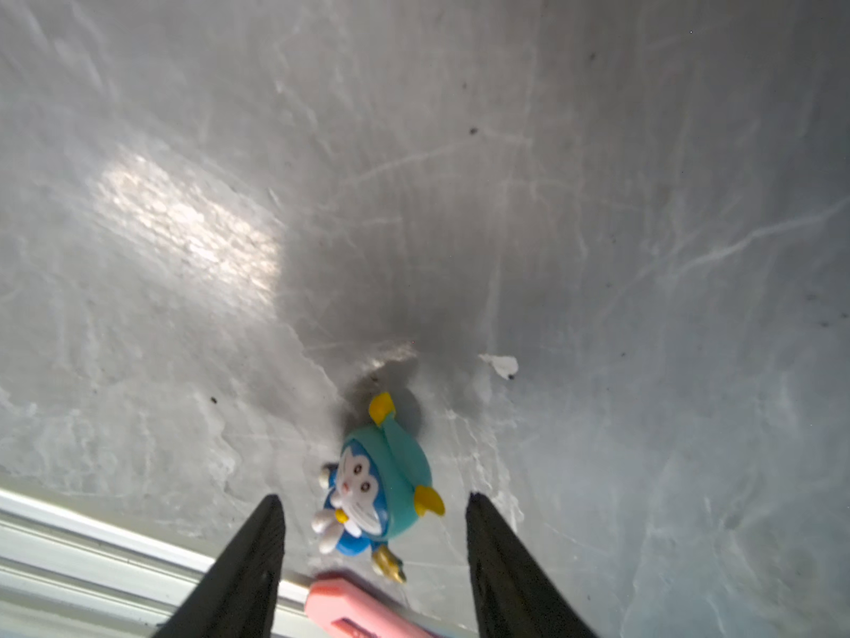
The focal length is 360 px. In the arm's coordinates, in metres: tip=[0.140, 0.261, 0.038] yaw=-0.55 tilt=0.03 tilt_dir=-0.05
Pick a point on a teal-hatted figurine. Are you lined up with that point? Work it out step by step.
Teal-hatted figurine: pixel (381, 495)
Spot straight below the gripper: (377, 505)
Offset right in the picture ≈ 0.002 m
Offset up in the picture ≈ 0.001 m
Picture right, in the arm's axes = (cos(yaw), sin(yaw)) = (cos(-0.55), sin(-0.55)) = (0.853, -0.523)
Picture up, in the arm's axes = (-sin(yaw), cos(yaw)) = (0.523, 0.853)
Move = offset right · picture right + offset up · picture up = 0.002 · (0.853, -0.523) + 0.001 · (0.523, 0.853) = (0.002, 0.000) m
Goal = tip + move = (0.140, 0.261) + (0.002, 0.000) = (0.142, 0.261) m
Length of the move = √(0.002² + 0.000²) = 0.002 m
Lined up (within 0.02 m)? 0.002 < 0.02, so yes
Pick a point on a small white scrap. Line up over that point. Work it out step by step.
Small white scrap: pixel (505, 364)
Spot straight below the gripper: (377, 505)
Offset right in the picture ≈ 0.040 m
Offset up in the picture ≈ 0.025 m
Picture right, in the arm's axes = (cos(yaw), sin(yaw)) = (cos(-0.55), sin(-0.55)) = (0.853, -0.523)
Picture up, in the arm's axes = (-sin(yaw), cos(yaw)) = (0.523, 0.853)
Move = offset right · picture right + offset up · picture up = 0.040 · (0.853, -0.523) + 0.025 · (0.523, 0.853) = (0.047, 0.000) m
Goal = tip + move = (0.140, 0.261) + (0.047, 0.000) = (0.187, 0.261) m
Length of the move = √(0.047² + 0.000²) = 0.047 m
Lined up before the move (within 0.02 m)? 0.047 ≥ 0.02, so no
